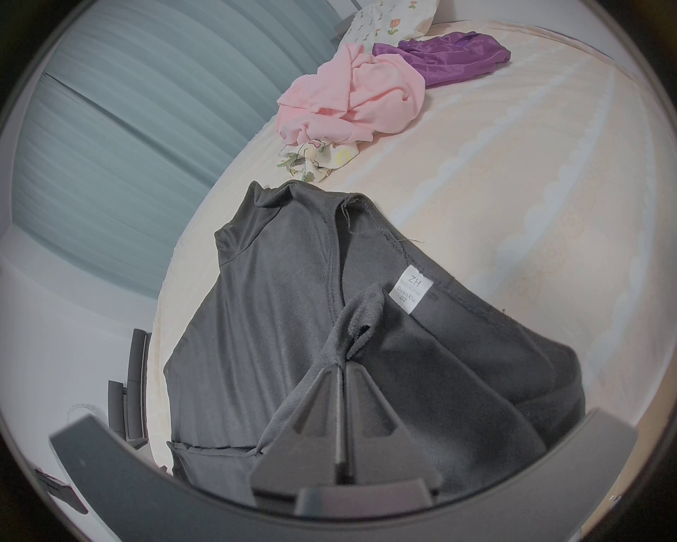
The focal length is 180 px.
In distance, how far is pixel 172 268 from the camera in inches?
32.03

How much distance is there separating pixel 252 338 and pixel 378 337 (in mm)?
130

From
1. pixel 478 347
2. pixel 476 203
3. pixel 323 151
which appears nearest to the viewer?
pixel 478 347

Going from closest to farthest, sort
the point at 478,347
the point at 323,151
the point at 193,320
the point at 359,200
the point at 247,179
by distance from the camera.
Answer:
the point at 478,347 → the point at 359,200 → the point at 323,151 → the point at 193,320 → the point at 247,179

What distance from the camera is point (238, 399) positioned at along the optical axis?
15.2 cm

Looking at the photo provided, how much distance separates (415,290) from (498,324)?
0.166ft

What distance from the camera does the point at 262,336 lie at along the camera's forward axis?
0.533ft

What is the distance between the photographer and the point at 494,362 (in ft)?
0.215

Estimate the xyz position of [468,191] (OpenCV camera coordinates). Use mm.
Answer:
(93, -57, 107)

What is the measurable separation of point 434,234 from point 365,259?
52 mm

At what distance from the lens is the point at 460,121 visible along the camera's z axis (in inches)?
5.06

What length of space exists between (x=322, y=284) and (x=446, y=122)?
0.204 meters

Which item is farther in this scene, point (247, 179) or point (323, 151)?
point (247, 179)

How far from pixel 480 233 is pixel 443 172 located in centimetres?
6.3

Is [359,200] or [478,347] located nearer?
[478,347]

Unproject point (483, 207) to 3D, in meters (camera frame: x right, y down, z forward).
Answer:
(0.096, -0.042, 0.098)

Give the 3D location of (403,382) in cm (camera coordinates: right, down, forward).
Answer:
(3.6, 6.2, 8.9)

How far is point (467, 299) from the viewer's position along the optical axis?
8.8cm

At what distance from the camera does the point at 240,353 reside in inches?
6.91

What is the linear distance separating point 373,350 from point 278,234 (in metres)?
0.167

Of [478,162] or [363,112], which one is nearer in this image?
[478,162]

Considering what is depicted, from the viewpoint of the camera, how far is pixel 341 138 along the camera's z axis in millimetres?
173

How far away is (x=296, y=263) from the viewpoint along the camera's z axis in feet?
0.568
